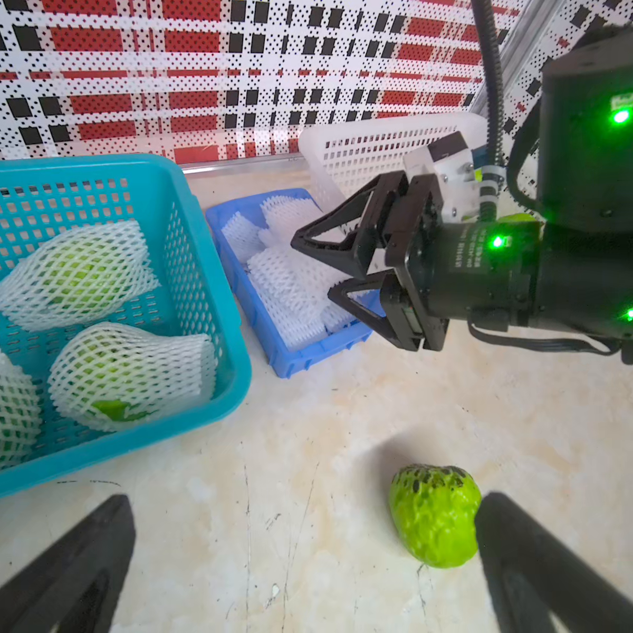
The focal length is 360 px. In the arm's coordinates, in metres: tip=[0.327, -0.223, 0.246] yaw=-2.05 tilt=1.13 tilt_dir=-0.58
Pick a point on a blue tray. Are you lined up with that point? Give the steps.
Blue tray: at (283, 361)
Spot straight below the gripper: (245, 573)
Gap right in the image ~ 0.018 m
Gap up in the image ~ 0.155 m
Image right, in the arm's axes = (cos(yaw), sin(yaw)) = (cos(-2.05), sin(-2.05)) = (-0.461, -0.887)
Image up, in the arm's axes = (-sin(yaw), cos(yaw)) = (0.887, -0.461)
Move = gap right * image right + gap up * image up = 0.018 * (-0.461, -0.887) + 0.155 * (0.887, -0.461) = (0.129, -0.087) m
Goal = tip + move = (0.327, -0.223) + (0.129, -0.087) = (0.456, -0.310) m
Length of the move = sqrt(0.129**2 + (-0.087)**2) = 0.156 m
Lined up (within 0.02 m)? 0.156 >= 0.02, so no
